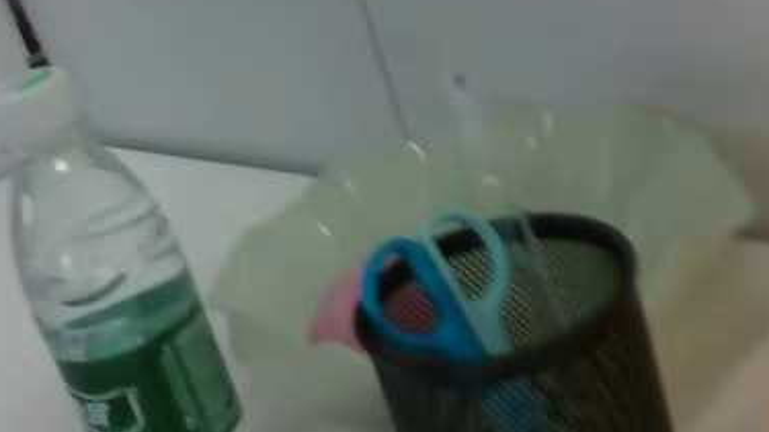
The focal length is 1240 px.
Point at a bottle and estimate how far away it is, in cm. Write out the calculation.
Pixel: (101, 263)
Endpoints: (42, 330), (186, 267)
Size in pixels = √((186 − 42)² + (330 − 267)²) = 157 px
Physical size ≈ 5.7 cm
Distance = focal length × physical size / size in pixels = 1240 × 5.7 / 157 = 45.0 cm
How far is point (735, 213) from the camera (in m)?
0.468
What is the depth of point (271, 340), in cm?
50.4
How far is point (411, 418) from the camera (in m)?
0.354
